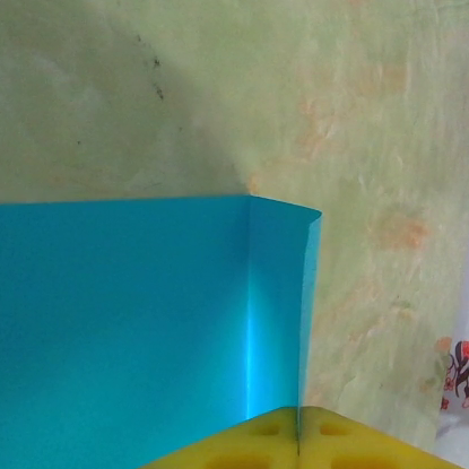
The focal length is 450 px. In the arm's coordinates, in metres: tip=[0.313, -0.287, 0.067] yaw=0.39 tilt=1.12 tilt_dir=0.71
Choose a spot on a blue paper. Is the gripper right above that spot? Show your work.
Blue paper: at (116, 331)
Spot straight below the gripper: (127, 353)
Gap right in the picture ~ -0.003 m
Gap up in the picture ~ 0.007 m
Picture right, in the arm's axes = (cos(yaw), sin(yaw)) = (cos(0.39), sin(0.39)) = (0.925, 0.380)
Picture up, in the arm's axes = (-sin(yaw), cos(yaw)) = (-0.380, 0.925)
Move = gap right * picture right + gap up * picture up = -0.003 * (0.925, 0.380) + 0.007 * (-0.380, 0.925) = (-0.005, 0.005) m
Goal = tip + move = (0.313, -0.287) + (-0.005, 0.005) = (0.308, -0.282) m
Length of the move = sqrt((-0.005)**2 + 0.005**2) = 0.007 m
Lined up (within 0.02 m)? 0.007 < 0.02, so yes
